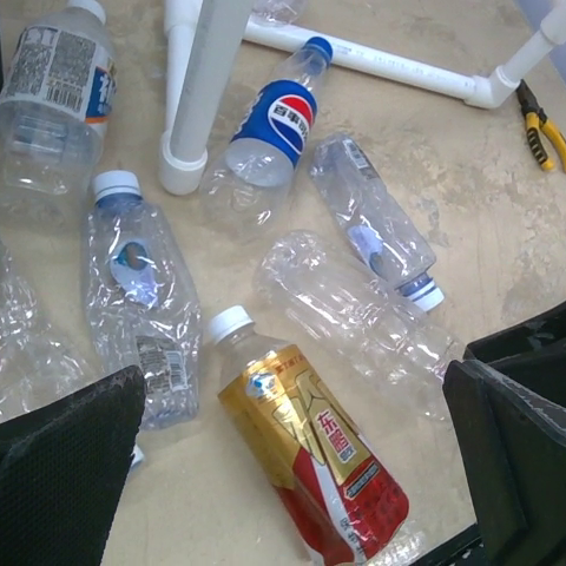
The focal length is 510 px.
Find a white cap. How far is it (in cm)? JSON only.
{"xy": [231, 318], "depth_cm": 34.7}
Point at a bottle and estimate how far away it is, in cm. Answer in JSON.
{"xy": [41, 153], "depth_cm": 32.5}
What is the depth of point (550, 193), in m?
0.61
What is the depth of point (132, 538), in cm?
31.5
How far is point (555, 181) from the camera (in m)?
0.63
